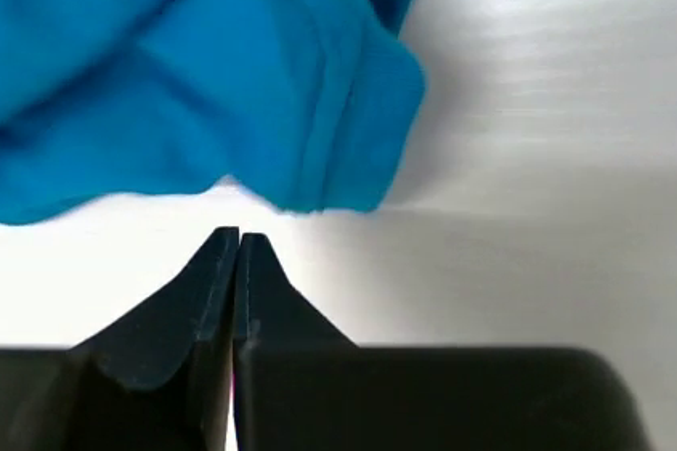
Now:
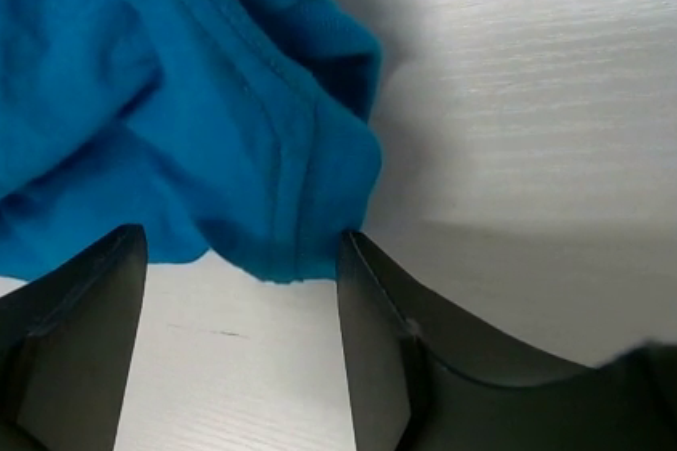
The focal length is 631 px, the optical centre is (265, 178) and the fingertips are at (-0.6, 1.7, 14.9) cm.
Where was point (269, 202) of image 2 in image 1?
[304, 125]
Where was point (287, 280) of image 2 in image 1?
[308, 209]
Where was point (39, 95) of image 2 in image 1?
[48, 6]
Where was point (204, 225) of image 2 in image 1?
[222, 152]
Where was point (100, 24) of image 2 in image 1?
out of view
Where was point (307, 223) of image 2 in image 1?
[341, 150]
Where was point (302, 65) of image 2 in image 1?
out of view
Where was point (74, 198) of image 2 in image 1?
[70, 127]
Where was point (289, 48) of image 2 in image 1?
out of view
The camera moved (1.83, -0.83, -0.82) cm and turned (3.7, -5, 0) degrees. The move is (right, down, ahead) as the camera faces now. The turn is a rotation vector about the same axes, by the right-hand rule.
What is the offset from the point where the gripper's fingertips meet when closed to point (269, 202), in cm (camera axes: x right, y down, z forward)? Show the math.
Same point in image 1: (304, 125)
Lens distortion: small
Without the rotation = (304, 125) rotated by (-3.7, 5, 0) degrees = (360, 166)
Disparity in x = 360 - 269 = 91 px
Pixels from centre = 360 - 265 = 95 px
Depth = (focal length * move right - pixels from centre * move ahead) / disparity = (631 * 1.83 - 95 * (-0.82)) / 91 = (1154.73 - (-77.9)) / 91 = 1232.63 / 91 = 13.5 cm
Right of the camera = (x - centre x) * depth / focal length = (269 - 265) * 13.5 / 631 = 0.1 cm
Down from the camera = (y - centre y) * depth / focal length = (202 - 178) * 13.5 / 631 = 0.5 cm
From the fingertips = (right, down, depth) - fingertips = (0.1, 0.5, 13.5) - (-0.6, 1.7, 14.9) = (0.7, -1.2, -1.4) cm
Is that point where the fingertips would close? no
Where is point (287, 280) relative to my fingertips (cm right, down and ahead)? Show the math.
Same point in image 1: (308, 209)
Lens distortion: small
Without the rotation = (308, 209) rotated by (-3.7, 5, 0) degrees = (364, 251)
Disparity in x = 364 - 287 = 77 px
Pixels from centre = 364 - 265 = 99 px
Depth = (focal length * move right - pixels from centre * move ahead) / disparity = (631 * 1.83 - 99 * (-0.82)) / 77 = (1154.73 - (-81.18)) / 77 = 1235.91 / 77 = 16.1 cm
Right of the camera = (x - centre x) * depth / focal length = (287 - 265) * 16.1 / 631 = 0.6 cm
Down from the camera = (y - centre y) * depth / focal length = (280 - 178) * 16.1 / 631 = 2.6 cm
From the fingertips = (right, down, depth) - fingertips = (0.6, 2.6, 16.1) - (-0.6, 1.7, 14.9) = (1.2, 0.9, 1.2) cm
Is that point where the fingertips would close? maybe
